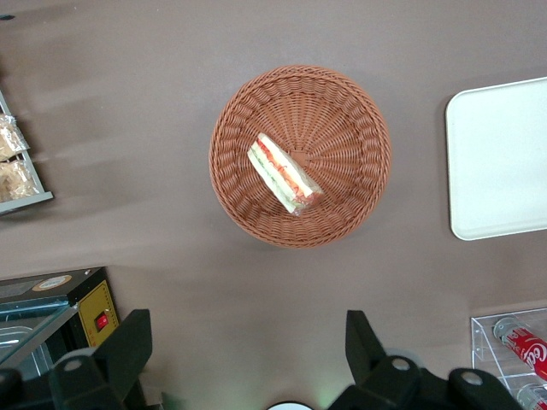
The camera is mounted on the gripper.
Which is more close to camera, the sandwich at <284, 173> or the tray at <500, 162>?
Pretty sure it's the sandwich.
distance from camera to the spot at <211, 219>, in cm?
62 centimetres or so.
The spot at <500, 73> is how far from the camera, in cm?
Around 55 centimetres.
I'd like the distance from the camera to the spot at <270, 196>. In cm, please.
Roughly 59 centimetres from the viewpoint.
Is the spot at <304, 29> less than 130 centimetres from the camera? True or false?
true
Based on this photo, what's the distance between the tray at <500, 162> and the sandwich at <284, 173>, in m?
They're about 0.39 metres apart.
